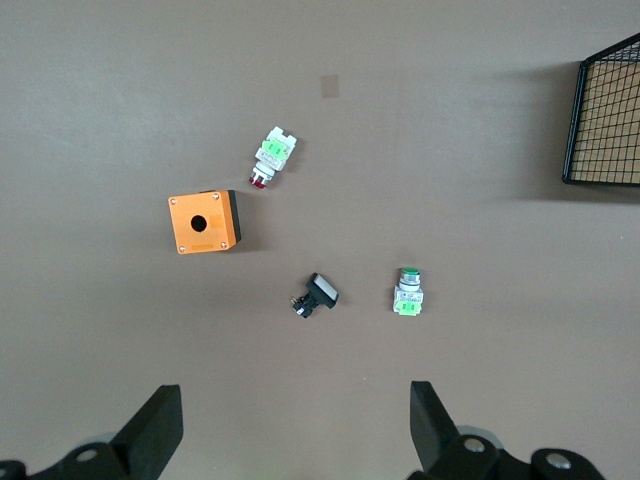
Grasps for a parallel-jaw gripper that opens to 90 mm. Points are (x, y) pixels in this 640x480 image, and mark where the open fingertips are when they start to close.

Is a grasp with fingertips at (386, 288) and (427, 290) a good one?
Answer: Yes

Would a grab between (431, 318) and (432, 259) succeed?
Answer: No

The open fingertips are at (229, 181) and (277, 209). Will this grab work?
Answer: No

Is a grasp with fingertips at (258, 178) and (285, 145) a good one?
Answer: No

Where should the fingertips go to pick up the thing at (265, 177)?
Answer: [[254, 148], [291, 169]]

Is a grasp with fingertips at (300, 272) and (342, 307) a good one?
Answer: Yes

